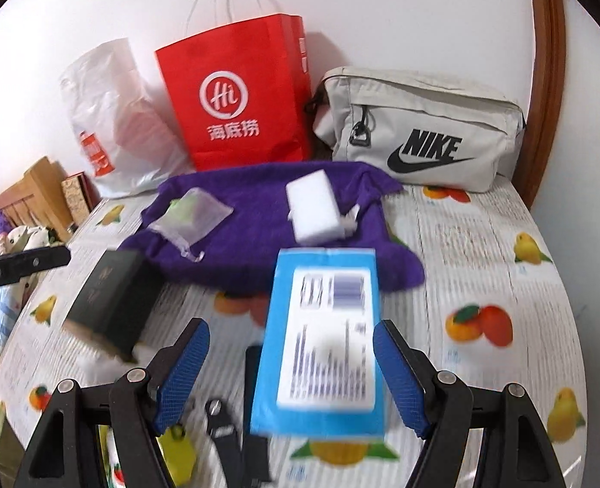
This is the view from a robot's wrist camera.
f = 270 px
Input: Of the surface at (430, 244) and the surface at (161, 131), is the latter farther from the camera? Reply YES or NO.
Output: YES.
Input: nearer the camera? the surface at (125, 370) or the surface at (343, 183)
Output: The surface at (125, 370).
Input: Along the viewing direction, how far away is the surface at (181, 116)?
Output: 0.406 m.
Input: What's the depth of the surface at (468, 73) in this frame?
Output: 0.353 m.
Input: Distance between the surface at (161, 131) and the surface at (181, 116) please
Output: 0.057 m.
